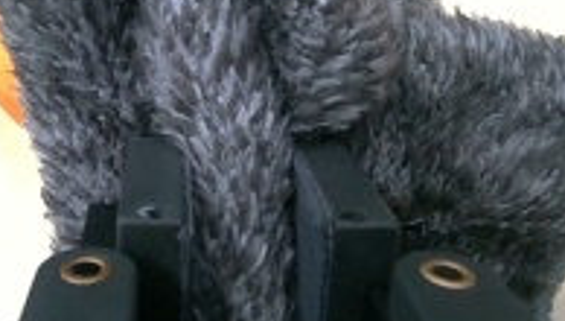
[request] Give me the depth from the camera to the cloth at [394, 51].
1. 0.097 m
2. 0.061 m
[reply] 1. 0.097 m
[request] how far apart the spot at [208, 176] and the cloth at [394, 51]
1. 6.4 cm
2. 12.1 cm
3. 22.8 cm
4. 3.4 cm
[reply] 4. 3.4 cm
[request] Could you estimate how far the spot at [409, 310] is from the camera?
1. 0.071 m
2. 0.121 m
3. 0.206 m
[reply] 1. 0.071 m
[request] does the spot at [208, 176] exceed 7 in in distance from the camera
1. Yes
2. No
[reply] 2. No
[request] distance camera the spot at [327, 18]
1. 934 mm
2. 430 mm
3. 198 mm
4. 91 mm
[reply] 4. 91 mm
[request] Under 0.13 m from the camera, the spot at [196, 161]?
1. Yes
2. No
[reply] 1. Yes
